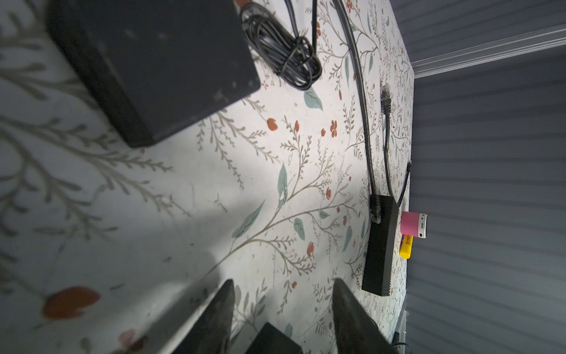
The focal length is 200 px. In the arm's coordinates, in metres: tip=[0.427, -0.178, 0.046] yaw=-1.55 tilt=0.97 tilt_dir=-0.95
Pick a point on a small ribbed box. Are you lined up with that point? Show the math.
Small ribbed box: at (381, 245)
Going straight down, the gripper lands at: (241, 274)
Error right in the picture ≈ 0.257 m
Error up in the picture ≈ -0.042 m, ignoring height (the point only appears above the landing spot because of the viewpoint)
Picture right, in the arm's axes = (cos(yaw), sin(yaw)) = (cos(-1.55), sin(-1.55)) = (0.021, -1.000)
Picture up, in the arm's axes = (-sin(yaw), cos(yaw)) = (1.000, 0.021)
Move = error right × picture right + error up × picture up = 0.257 × (0.021, -1.000) + (-0.042) × (1.000, 0.021) = (-0.037, -0.258) m
New position = tip + move = (0.427, -0.178) + (-0.037, -0.258) = (0.390, -0.436) m
Distance to move = √((-0.037)² + (-0.258)²) = 0.261 m
Lined up (within 0.02 m)? 0.261 ≥ 0.02, so no
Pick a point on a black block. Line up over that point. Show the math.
Black block: at (153, 61)
Going straight down, the gripper lands at: (241, 274)
Error right in the picture ≈ -0.054 m
Error up in the picture ≈ 0.079 m
Picture right, in the arm's axes = (cos(yaw), sin(yaw)) = (cos(-1.55), sin(-1.55)) = (0.021, -1.000)
Picture up, in the arm's axes = (-sin(yaw), cos(yaw)) = (1.000, 0.021)
Move = error right × picture right + error up × picture up = -0.054 × (0.021, -1.000) + 0.079 × (1.000, 0.021) = (0.078, 0.056) m
New position = tip + move = (0.427, -0.178) + (0.078, 0.056) = (0.505, -0.122) m
Distance to move = √(0.078² + 0.056²) = 0.096 m
Already lined up (within 0.02 m)? 0.096 ≥ 0.02, so no
